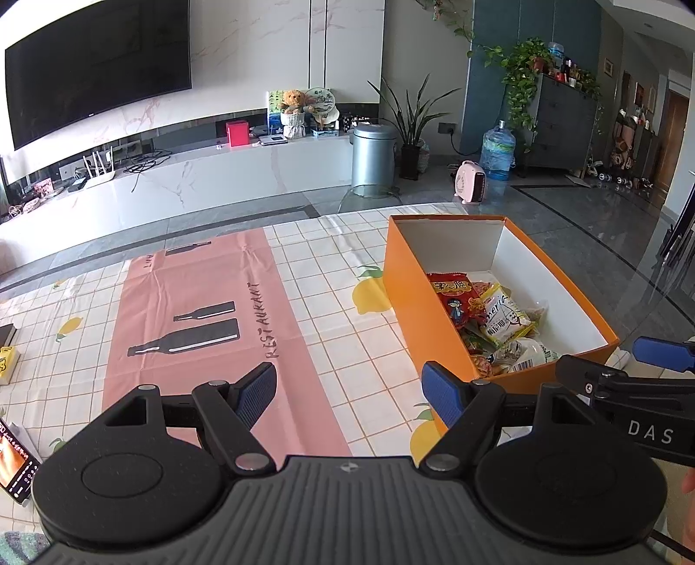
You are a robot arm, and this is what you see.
(1) I need to know which of the grey bin and the box at <483, 246> is farther from the camera.
Solution: The grey bin is the more distant one.
(2) Does a 0.5 m opening suffice to grasp the grey bin across its width? Return a boolean.
Solution: true
(3) How far is the pink heater at <471, 181> from where the picture was taken? I need it in meters. No need to be exact.
Solution: Maybe 1.7 m.
